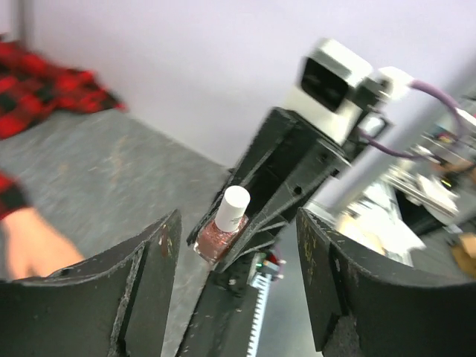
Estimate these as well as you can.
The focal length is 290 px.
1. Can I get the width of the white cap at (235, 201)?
~0.015 meters
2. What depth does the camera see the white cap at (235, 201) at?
~0.166 meters
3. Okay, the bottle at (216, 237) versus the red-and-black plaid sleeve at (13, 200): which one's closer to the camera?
the bottle
